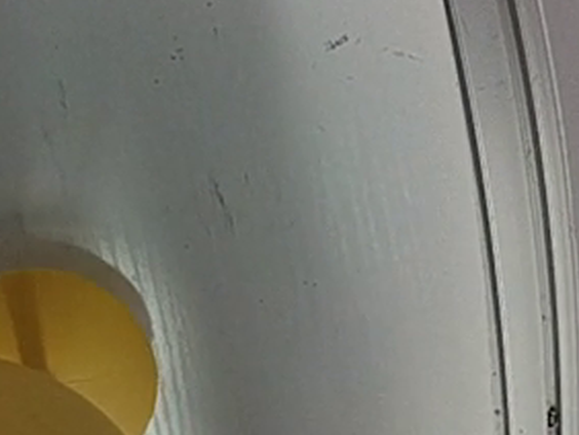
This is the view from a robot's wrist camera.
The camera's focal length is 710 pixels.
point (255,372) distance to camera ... 25.2 centimeters.
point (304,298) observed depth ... 25.0 centimeters.
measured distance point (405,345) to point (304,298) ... 4.7 centimeters.
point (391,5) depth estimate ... 23.3 centimeters.
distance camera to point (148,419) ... 23.9 centimeters.
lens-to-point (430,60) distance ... 24.1 centimeters.
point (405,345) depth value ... 26.6 centimeters.
